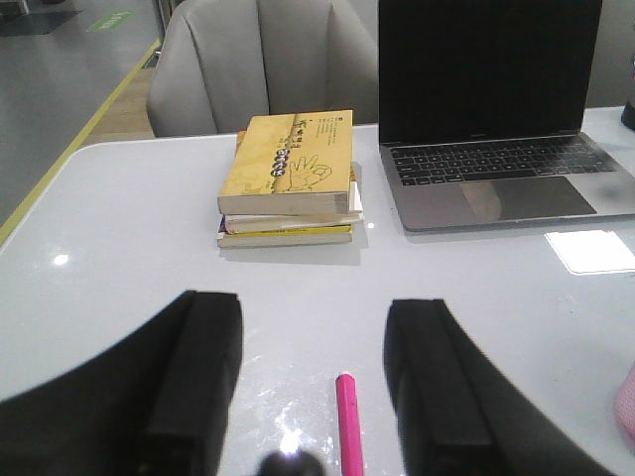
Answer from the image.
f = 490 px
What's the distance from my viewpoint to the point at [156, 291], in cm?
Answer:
It's roughly 50.8 cm from the lens.
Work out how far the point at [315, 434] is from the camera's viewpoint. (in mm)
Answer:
Depth: 372 mm.
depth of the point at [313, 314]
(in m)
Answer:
Roughly 0.470 m.
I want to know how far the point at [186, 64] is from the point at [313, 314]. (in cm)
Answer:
Best guess: 67.3 cm.
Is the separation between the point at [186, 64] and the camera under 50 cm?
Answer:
no
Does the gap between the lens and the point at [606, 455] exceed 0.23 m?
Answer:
yes
